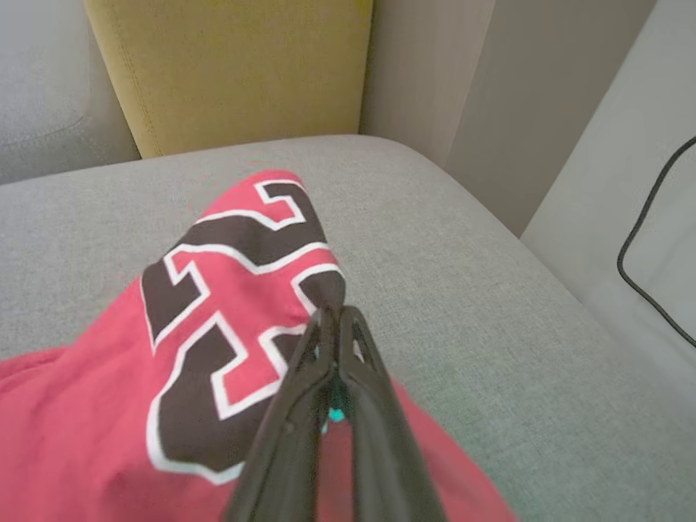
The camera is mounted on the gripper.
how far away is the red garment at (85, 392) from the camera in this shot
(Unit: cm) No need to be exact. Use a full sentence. The estimated depth of the red garment at (85, 392) from the camera is 14 cm.
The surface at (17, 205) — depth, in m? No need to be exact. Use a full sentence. From the viewpoint of this photo, the surface at (17, 205) is 0.26 m away.
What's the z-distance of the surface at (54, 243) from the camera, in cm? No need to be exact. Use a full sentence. Along the camera's viewing axis, the surface at (54, 243) is 23 cm out.
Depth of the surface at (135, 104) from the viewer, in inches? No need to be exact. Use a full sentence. The surface at (135, 104) appears at a camera distance of 16 in.
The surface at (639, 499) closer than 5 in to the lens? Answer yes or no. No
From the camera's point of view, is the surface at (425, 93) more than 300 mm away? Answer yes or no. Yes
